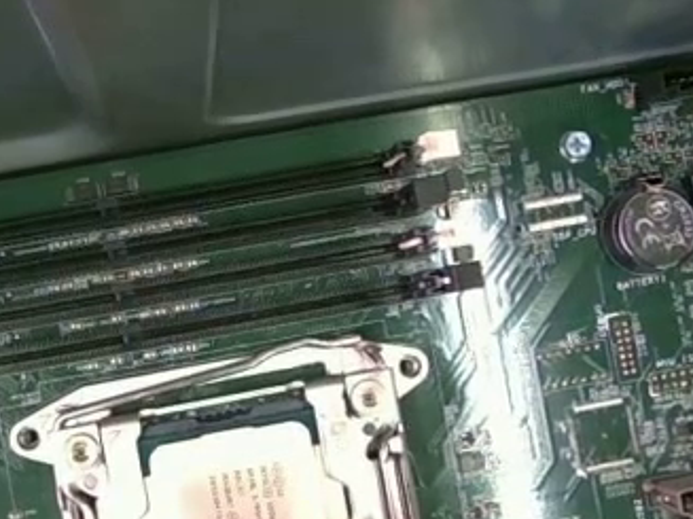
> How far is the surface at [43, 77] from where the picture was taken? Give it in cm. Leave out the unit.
14.9
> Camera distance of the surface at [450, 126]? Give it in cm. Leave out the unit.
21.8
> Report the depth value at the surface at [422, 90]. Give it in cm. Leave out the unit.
21.0
